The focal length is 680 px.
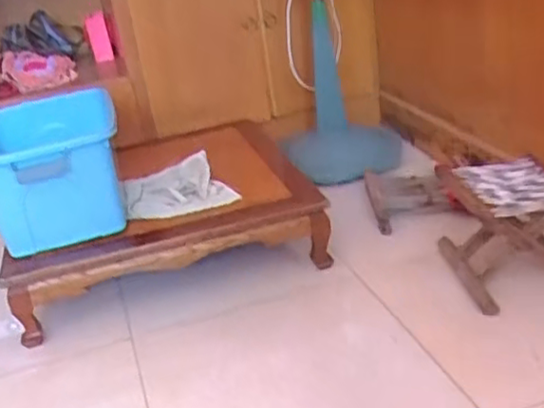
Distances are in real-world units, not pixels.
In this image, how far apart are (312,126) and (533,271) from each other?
1.144 metres

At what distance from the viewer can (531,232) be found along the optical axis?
1.339 m

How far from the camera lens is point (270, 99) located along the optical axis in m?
2.251

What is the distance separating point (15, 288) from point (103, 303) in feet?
0.610

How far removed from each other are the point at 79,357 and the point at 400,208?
0.840 metres

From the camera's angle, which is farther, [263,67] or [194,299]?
[263,67]

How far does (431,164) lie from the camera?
2.118 m

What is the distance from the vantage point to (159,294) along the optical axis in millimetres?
1485

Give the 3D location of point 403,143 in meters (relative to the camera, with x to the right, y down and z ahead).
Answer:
(0.405, -0.185, 2.102)

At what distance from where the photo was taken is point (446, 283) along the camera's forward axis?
149.0 cm

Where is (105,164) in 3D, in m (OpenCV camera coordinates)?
(-0.338, -0.080, 1.388)

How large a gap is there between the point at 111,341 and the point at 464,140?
117.4 centimetres

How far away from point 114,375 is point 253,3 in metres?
1.196

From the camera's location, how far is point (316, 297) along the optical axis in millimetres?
1468

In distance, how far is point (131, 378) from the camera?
1.446 metres

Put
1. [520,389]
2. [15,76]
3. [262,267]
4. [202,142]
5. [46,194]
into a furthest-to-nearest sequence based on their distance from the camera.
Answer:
[15,76], [202,142], [262,267], [46,194], [520,389]

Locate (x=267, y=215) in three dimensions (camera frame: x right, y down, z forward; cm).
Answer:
(-1.0, 2.6, 148.6)

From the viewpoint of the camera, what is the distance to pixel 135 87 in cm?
220.4

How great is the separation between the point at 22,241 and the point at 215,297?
0.414m

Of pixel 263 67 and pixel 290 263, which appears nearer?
pixel 290 263

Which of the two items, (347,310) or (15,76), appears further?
(15,76)

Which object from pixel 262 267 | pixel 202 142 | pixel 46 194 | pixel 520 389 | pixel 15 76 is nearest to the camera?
pixel 520 389

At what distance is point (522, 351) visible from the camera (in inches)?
50.88
